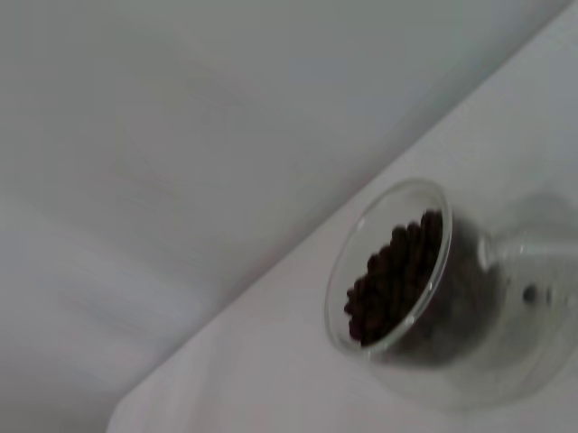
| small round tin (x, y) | small round tin not found |
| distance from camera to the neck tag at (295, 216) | can't see any neck tag |
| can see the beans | yes |
